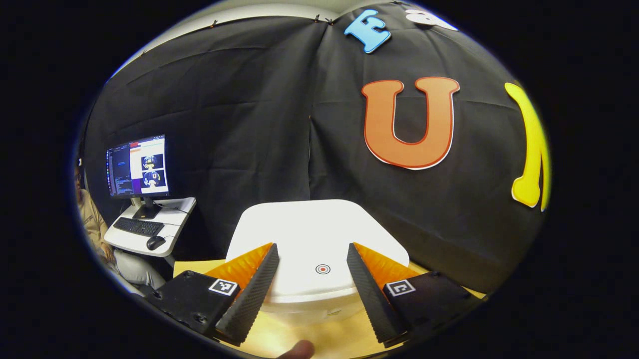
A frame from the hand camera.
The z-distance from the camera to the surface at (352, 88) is forty-five centimetres.
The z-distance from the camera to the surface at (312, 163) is sixty-nine centimetres.
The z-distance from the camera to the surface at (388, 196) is forty-two centimetres.
